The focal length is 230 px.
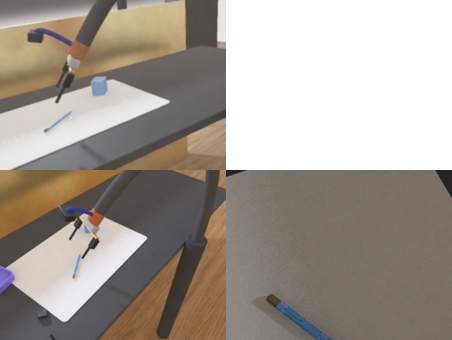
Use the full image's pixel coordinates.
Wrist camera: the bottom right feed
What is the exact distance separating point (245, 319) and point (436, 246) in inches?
8.88

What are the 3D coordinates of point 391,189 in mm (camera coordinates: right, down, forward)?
(63, -80, 284)

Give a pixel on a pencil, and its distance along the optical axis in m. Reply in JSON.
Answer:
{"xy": [318, 334], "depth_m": 0.221}

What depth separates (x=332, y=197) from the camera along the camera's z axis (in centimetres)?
27.3

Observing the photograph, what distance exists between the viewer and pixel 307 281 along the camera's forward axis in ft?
0.795

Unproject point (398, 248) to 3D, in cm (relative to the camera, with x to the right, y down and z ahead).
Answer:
(6.8, -0.7, 26.4)

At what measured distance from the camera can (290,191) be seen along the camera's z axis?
10.58 inches

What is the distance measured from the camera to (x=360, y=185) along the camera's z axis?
28.1 centimetres

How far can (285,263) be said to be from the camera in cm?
24.5

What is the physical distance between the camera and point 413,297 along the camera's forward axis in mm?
250

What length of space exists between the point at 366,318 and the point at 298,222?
13.0cm

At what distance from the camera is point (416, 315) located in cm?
24.5

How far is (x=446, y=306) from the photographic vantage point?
0.252 meters
